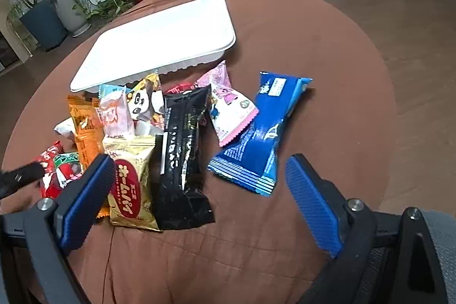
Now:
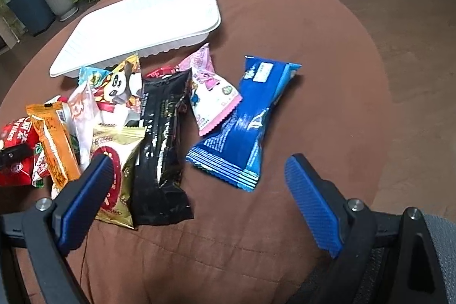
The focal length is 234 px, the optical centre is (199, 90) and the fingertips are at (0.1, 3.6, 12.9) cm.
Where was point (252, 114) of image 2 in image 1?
[268, 126]
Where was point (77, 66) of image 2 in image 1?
[96, 82]
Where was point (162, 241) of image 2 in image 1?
[185, 243]
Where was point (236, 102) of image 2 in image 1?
[253, 114]
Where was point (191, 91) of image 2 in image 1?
[211, 105]
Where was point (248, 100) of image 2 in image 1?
[264, 112]
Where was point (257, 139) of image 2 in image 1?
[273, 148]
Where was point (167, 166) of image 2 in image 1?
[190, 174]
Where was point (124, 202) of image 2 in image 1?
[147, 209]
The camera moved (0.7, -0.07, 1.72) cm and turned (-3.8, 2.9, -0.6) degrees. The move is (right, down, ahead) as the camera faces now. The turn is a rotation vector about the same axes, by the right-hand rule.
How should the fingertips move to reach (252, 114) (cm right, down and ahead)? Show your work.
Same point in image 1: (268, 126)
Lens distortion: small
With the camera's turn undone = (268, 126) rotated by (3.8, -2.9, 0.6) degrees = (255, 111)
Parallax in x = 255 − 252 = 3 px, too small to triangulate
Depth ≈ 17.7 cm
Right of the camera = (x − centre x) × depth ÷ focal length = (252 − 199) × 17.7 ÷ 234 = 4.0 cm
Down from the camera = (y − centre y) × depth ÷ focal length = (114 − 90) × 17.7 ÷ 234 = 1.8 cm
Offset = (right, down, depth) − fingertips = (4.0, 1.8, 17.7) − (0.1, 3.6, 12.9) = (3.9, -1.8, 4.8) cm
Between the fingers? no
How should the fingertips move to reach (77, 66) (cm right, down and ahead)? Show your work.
Same point in image 1: (96, 82)
Lens distortion: too large to triangulate
Depth ≈ 29.0 cm
Right of the camera ≈ -16.8 cm
Down from the camera ≈ -3.4 cm
Offset = (right, down, depth) − fingertips = (-16.8, -3.4, 29.0) − (0.1, 3.6, 12.9) = (-16.9, -7.0, 16.1) cm
Between the fingers? no
